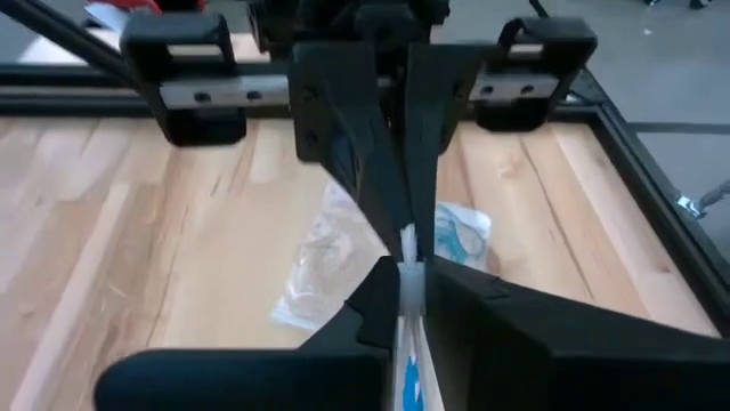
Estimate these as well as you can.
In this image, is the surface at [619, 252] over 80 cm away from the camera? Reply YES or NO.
NO
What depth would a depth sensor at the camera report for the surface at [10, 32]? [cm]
From the viewpoint of this photo, the surface at [10, 32] is 50 cm away.
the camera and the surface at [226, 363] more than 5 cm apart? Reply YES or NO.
NO
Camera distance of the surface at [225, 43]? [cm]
Measured from the camera, the surface at [225, 43] is 14 cm away.
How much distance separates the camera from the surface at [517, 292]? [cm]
From where the picture was taken, the surface at [517, 292] is about 7 cm away.
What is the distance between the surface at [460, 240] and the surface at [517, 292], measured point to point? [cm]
Measured point to point, the surface at [460, 240] and the surface at [517, 292] are 29 cm apart.
